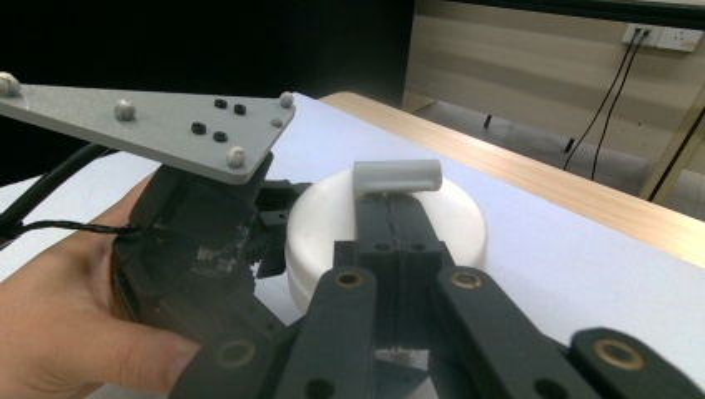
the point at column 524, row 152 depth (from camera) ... 174.5cm
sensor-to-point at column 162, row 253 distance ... 13.1cm
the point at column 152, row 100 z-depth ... 11.6cm
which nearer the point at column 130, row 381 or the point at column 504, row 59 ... The point at column 130, row 381
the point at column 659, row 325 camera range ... 22.6cm
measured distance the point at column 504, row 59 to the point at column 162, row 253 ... 145.8cm
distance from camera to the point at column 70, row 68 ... 58.1cm
